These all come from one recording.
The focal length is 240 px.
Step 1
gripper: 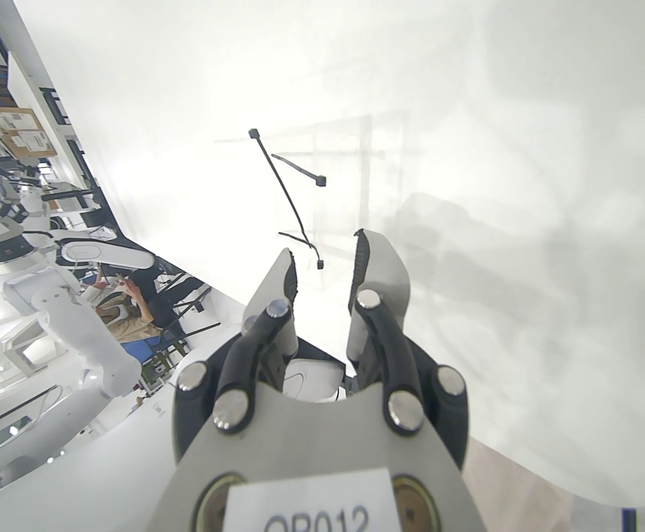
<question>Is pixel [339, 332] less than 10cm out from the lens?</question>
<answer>No.</answer>
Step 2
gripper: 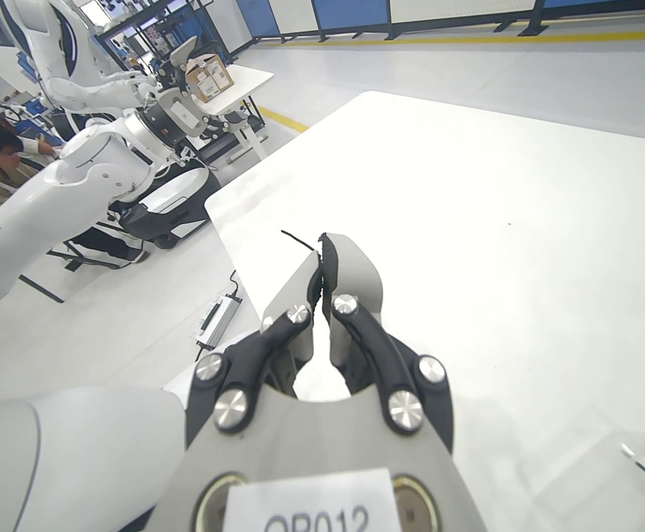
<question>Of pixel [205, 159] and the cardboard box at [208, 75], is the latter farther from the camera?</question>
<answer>No.</answer>
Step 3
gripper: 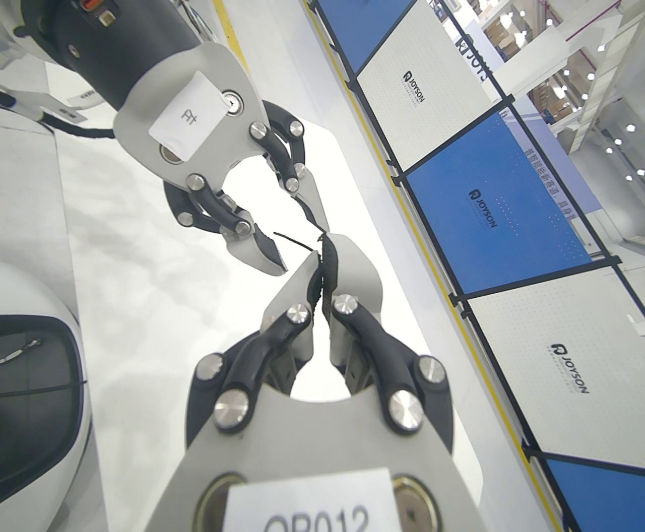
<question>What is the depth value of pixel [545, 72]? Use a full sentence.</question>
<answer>From the lens, pixel [545, 72] is about 378.4cm away.</answer>
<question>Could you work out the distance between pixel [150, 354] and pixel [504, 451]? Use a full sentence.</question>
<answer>In the real scene, pixel [150, 354] and pixel [504, 451] are separated by 266.8cm, point to point.</answer>
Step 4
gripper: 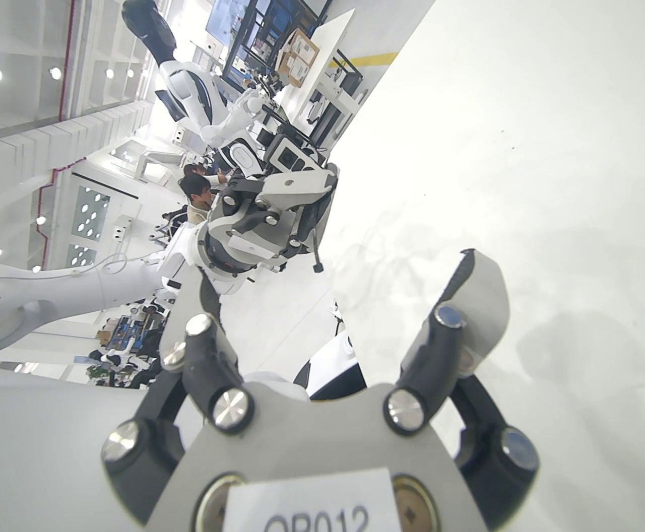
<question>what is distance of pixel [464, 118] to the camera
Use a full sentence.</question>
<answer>Pixel [464, 118] appears at a camera distance of 27.7cm.</answer>
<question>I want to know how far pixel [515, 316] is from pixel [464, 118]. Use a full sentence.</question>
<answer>The direct distance between pixel [515, 316] and pixel [464, 118] works out to 23.6cm.</answer>
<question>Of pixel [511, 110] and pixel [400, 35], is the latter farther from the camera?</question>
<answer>Yes.</answer>
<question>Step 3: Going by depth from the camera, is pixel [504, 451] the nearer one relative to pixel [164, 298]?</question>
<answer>No.</answer>
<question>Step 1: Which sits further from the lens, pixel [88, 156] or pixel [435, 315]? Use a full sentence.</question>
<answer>Comparing pixel [435, 315] with pixel [88, 156], the object at greater depth is pixel [88, 156].</answer>
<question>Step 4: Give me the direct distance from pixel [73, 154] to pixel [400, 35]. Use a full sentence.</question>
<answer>The Euclidean distance from pixel [73, 154] to pixel [400, 35] measures 552.0cm.</answer>
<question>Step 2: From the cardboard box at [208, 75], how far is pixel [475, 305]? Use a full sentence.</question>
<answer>Taking depth into account, the cardboard box at [208, 75] and pixel [475, 305] are 175.9cm apart.</answer>
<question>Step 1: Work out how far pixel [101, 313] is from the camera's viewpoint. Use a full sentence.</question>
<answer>Pixel [101, 313] is at a depth of 166.6cm.</answer>
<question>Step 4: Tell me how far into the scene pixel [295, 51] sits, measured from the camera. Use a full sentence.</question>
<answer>Pixel [295, 51] sits 128.3cm from the camera.</answer>
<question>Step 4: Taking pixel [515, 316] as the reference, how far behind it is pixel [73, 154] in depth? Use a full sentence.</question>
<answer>The difference in camera distance, pixel [73, 154] minus pixel [515, 316], is 375.0cm.</answer>
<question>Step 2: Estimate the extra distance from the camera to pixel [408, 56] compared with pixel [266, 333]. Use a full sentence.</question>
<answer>The front-to-back separation from pixel [266, 333] back to pixel [408, 56] is 195.2cm.</answer>
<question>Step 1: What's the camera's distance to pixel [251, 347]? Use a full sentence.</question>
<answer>The range from the camera to pixel [251, 347] is 7.3cm.</answer>
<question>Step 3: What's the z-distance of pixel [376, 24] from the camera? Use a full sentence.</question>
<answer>Pixel [376, 24] sits 236.6cm from the camera.</answer>
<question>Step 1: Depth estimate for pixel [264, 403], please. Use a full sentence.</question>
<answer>Relative to the camera, pixel [264, 403] sits at a depth of 6.1cm.</answer>
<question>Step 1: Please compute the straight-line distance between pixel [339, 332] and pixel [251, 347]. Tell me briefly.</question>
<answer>Straight-line distance, pixel [339, 332] to pixel [251, 347]: 15.8cm.</answer>
